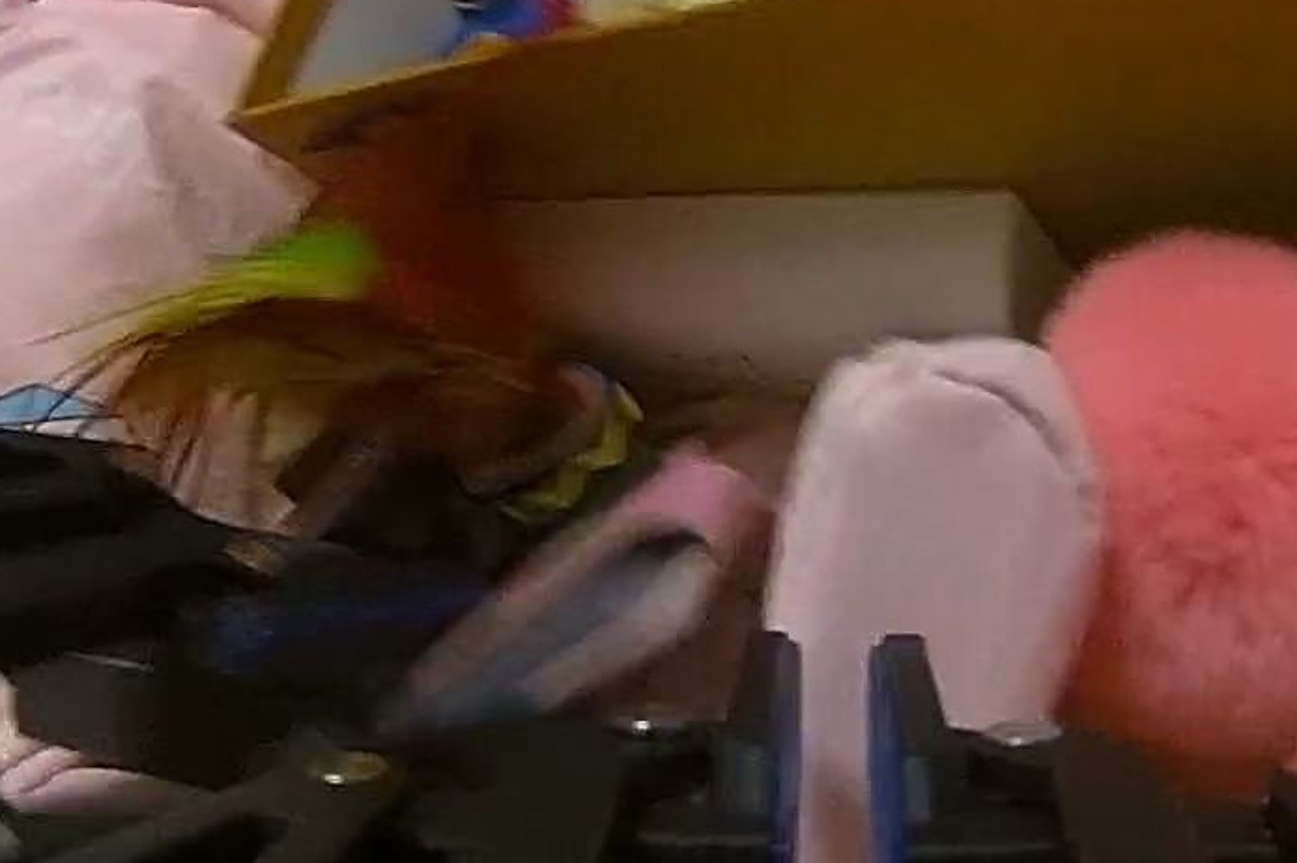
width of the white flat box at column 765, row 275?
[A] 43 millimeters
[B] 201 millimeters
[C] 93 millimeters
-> A
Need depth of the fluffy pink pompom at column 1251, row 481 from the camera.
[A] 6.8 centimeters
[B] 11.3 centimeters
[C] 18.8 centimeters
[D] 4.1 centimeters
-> C
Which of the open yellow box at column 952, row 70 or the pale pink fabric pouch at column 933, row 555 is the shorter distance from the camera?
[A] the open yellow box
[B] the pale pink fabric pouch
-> B
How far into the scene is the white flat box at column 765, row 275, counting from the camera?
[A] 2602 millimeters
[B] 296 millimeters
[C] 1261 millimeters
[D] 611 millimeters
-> B
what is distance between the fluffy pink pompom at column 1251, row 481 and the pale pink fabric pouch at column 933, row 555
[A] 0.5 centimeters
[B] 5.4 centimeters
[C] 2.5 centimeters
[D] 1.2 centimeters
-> B
